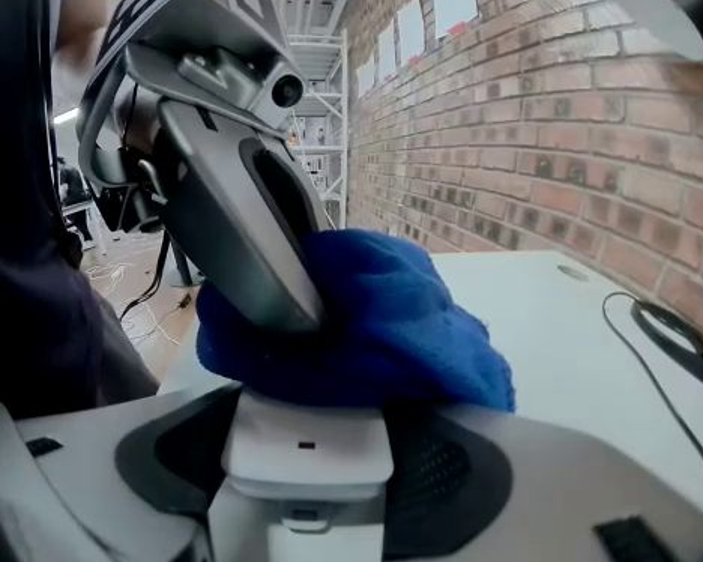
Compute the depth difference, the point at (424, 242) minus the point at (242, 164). 801 mm
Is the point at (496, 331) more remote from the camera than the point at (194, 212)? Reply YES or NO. YES
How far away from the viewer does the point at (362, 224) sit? 1562 mm
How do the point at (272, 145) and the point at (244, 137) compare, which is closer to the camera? the point at (244, 137)
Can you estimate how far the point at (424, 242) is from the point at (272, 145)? 844 mm
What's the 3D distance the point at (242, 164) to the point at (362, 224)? 1520 mm
